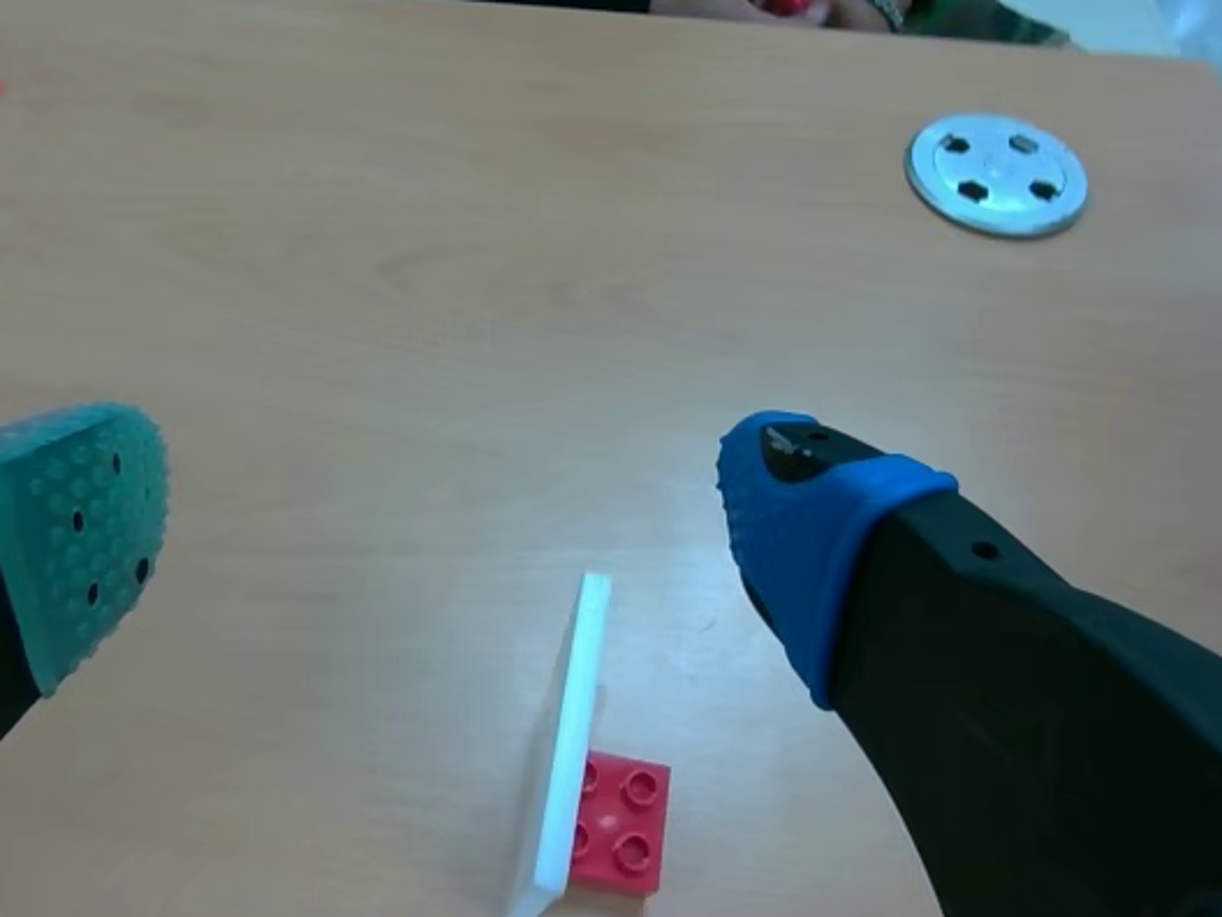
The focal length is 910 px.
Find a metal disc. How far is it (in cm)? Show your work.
Pixel: (998, 174)
Endpoints: (905, 152), (1083, 196)
Span in pixels = √((1083 − 905)² + (196 − 152)²) = 183 px
Actual span ≈ 7.6 cm
Distance = focal length × actual span ÷ span in pixels = 910 × 7.6 ÷ 183 = 37.8 cm
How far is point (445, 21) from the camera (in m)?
0.456
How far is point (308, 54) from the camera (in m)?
0.443
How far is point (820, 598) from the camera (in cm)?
10.6
